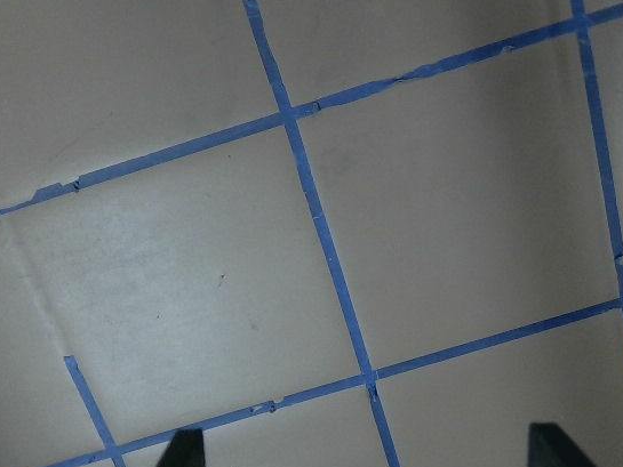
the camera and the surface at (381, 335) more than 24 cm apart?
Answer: Yes.
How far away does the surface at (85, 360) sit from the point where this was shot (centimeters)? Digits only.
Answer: 47.1
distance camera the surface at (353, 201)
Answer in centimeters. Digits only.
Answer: 44.0
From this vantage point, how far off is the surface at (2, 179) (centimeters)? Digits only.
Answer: 43.4
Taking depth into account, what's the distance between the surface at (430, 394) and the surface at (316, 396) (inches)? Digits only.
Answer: 4.2
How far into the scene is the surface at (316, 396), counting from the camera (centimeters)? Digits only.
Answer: 48.2
